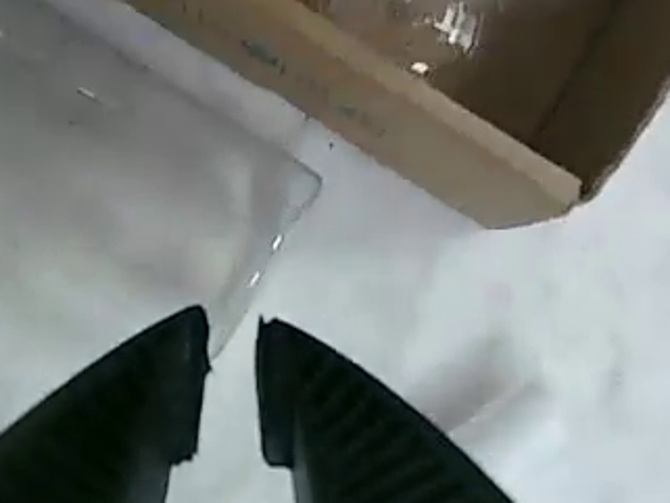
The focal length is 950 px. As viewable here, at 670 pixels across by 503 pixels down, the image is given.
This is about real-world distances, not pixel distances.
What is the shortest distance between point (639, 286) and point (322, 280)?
0.07 meters

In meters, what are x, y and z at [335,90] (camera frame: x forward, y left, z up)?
(0.178, 0.000, 0.030)

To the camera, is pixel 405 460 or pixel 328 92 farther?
pixel 328 92

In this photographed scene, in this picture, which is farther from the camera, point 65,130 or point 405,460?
point 65,130

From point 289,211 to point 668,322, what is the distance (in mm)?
88

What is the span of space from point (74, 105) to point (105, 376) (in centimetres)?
10.5

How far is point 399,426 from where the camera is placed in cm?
11.4

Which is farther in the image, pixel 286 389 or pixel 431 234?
pixel 431 234

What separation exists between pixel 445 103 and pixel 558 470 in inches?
3.82

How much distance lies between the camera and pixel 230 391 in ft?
0.68

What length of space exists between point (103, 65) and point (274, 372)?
11.2cm

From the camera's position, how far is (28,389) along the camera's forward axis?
0.20 metres

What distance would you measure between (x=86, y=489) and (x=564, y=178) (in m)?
0.09

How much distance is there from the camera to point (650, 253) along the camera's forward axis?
0.22 m

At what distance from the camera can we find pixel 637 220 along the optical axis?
22.1 centimetres

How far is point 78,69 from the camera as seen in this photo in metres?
0.21

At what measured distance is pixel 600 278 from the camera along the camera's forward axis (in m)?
0.22

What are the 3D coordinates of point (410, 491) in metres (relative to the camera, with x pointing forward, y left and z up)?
(0.102, -0.008, -0.025)

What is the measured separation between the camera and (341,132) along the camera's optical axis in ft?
0.68

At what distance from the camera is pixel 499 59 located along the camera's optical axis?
21.8cm

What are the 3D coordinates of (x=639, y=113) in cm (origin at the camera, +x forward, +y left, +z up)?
(16.7, -5.2, 2.4)
